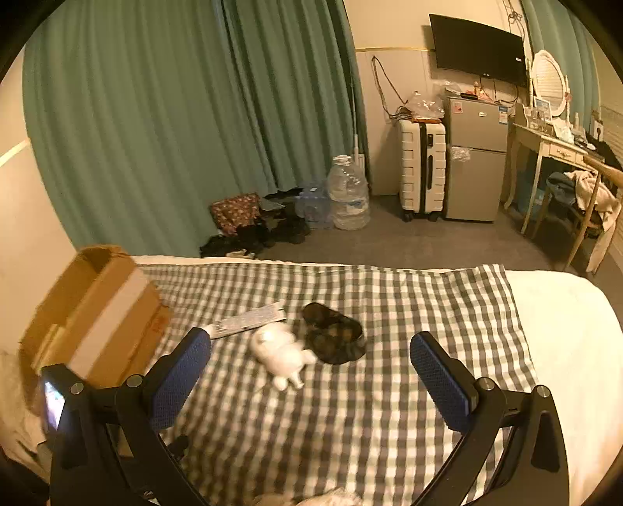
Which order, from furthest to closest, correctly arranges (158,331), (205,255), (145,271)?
(205,255) > (145,271) > (158,331)

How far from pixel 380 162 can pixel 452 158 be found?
615 millimetres

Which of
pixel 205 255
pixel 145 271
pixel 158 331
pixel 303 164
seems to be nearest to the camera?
pixel 158 331

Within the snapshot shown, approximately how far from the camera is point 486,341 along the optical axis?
20.3cm

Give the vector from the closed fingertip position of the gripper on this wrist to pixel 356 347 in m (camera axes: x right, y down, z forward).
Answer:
(0.043, 0.048, 0.095)

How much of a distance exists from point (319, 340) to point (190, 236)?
125.8 centimetres

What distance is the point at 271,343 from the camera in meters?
0.23

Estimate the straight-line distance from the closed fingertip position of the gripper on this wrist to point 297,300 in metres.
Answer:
0.19

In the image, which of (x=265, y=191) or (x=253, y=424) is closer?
(x=253, y=424)

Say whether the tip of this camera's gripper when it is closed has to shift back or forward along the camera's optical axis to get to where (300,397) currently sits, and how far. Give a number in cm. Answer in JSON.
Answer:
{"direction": "forward", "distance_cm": 8.7}

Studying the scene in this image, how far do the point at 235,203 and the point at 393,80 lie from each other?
4.527 ft

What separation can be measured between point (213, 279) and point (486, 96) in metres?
1.76

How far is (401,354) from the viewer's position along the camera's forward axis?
0.739 feet

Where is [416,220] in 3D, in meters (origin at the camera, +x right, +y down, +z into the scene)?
(0.668, -0.262, 1.411)

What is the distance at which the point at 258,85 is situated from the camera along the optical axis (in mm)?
1436

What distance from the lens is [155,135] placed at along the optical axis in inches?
35.62

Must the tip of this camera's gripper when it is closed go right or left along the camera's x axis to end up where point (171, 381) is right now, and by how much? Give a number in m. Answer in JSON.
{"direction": "left", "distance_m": 0.050}

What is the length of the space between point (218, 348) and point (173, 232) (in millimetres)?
1056

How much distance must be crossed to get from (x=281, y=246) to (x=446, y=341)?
1.27 m

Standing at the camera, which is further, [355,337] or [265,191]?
[265,191]

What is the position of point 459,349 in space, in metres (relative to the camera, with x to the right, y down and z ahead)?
(0.156, 0.093, 0.207)

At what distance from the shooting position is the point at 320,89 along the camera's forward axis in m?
1.37

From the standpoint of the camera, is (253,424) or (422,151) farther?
(422,151)

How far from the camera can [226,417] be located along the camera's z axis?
20.7 centimetres

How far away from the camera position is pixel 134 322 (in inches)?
9.83

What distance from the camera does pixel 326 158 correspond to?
175.4 centimetres

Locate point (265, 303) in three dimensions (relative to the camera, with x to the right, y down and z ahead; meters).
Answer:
(-0.062, 0.057, 0.320)
